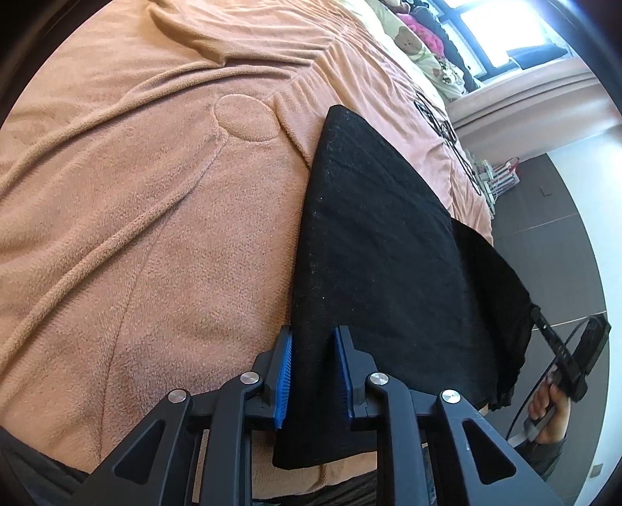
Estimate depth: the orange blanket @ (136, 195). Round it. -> 9 centimeters from the camera.
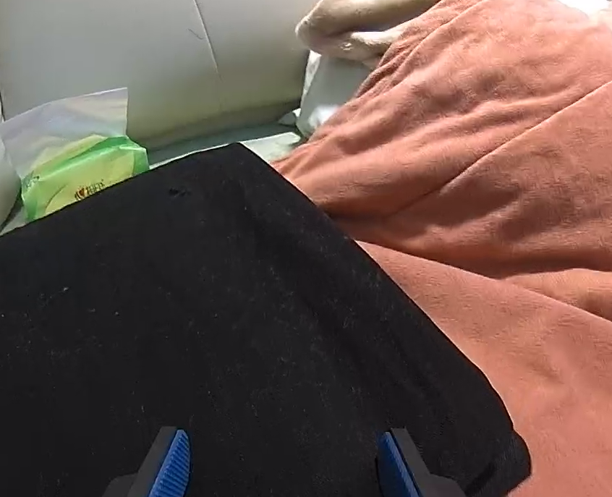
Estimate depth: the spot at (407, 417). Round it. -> 13 centimeters from the camera.
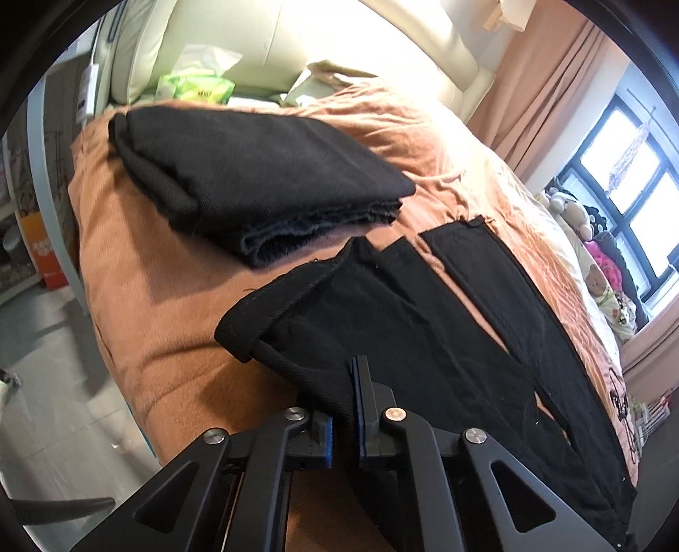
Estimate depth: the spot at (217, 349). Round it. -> 12 centimeters from the camera.
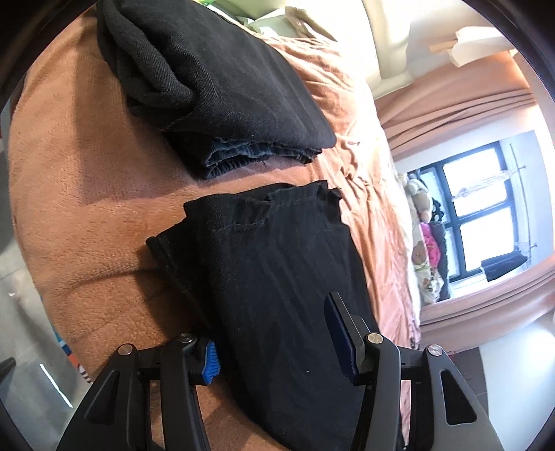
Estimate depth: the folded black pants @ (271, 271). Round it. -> 14 centimeters from the camera.
